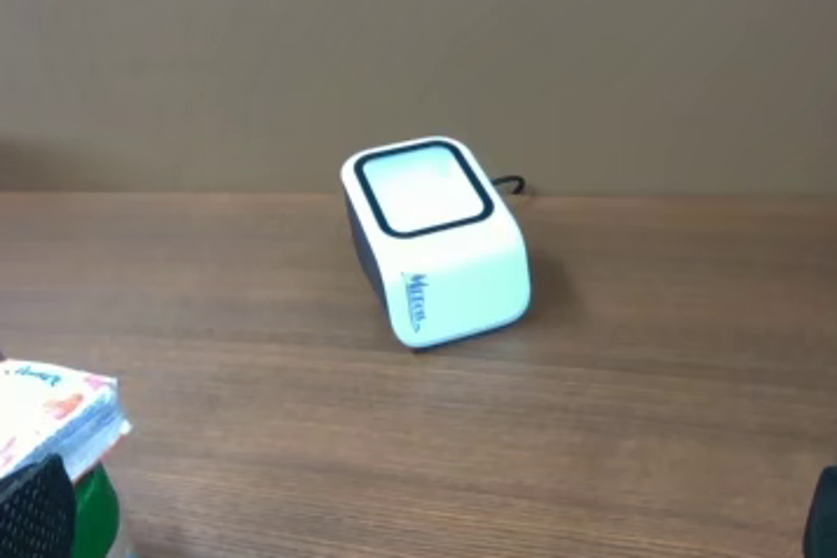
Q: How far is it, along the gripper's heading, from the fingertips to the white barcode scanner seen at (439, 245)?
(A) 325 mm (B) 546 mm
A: A
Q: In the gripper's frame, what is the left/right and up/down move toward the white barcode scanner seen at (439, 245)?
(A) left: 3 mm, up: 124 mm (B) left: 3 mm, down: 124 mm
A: B
